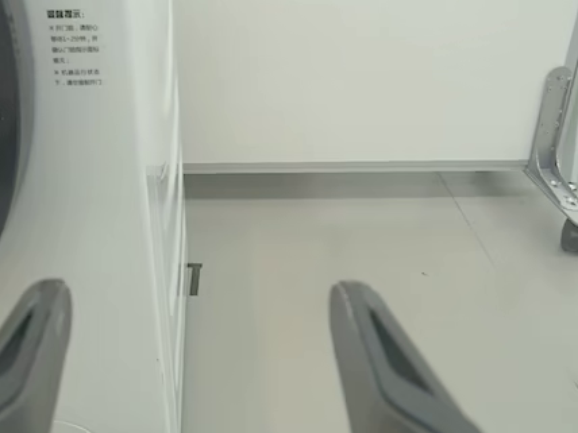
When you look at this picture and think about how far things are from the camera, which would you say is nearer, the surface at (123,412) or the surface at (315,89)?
The surface at (123,412)
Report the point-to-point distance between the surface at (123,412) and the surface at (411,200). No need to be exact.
75 cm
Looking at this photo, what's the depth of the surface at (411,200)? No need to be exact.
114 cm
